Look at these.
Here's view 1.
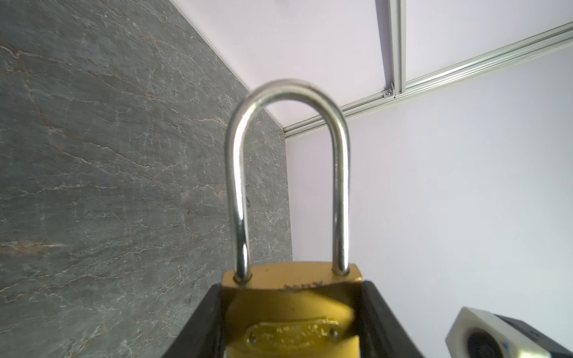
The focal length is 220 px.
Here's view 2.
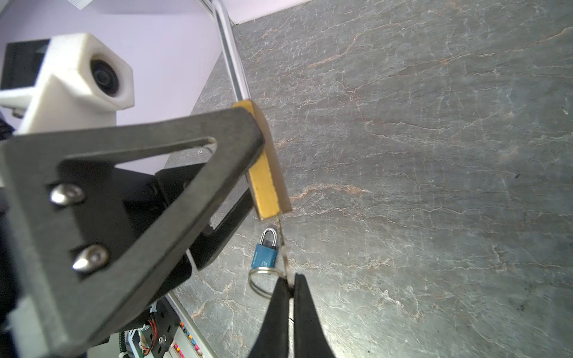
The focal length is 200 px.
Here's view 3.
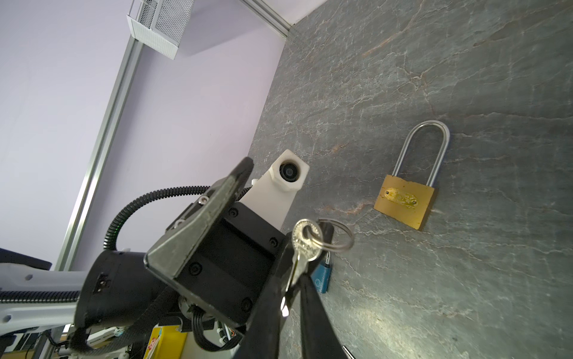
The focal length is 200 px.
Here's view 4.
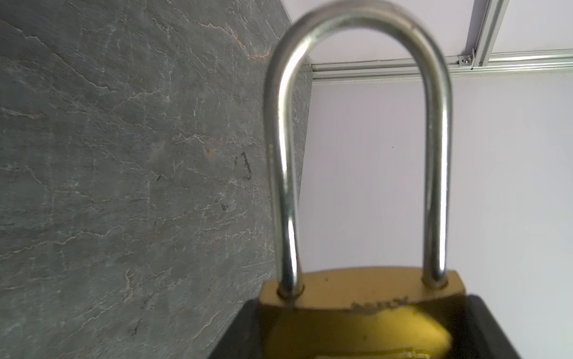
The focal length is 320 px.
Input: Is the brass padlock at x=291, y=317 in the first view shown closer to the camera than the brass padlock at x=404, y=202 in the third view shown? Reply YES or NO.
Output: YES
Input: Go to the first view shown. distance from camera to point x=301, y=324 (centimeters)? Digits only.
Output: 7.7
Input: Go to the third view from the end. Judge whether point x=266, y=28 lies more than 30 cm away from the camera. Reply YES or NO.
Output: YES
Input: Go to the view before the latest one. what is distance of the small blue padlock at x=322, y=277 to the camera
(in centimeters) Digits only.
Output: 29.4
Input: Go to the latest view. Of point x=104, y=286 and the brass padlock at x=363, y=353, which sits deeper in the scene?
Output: point x=104, y=286
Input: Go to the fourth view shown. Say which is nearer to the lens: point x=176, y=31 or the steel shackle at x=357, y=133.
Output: point x=176, y=31
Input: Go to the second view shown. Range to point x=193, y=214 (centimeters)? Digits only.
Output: 6.8
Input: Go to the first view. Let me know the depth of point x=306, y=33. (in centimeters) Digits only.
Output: 50.4
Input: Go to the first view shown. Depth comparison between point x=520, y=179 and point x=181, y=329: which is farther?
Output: point x=520, y=179
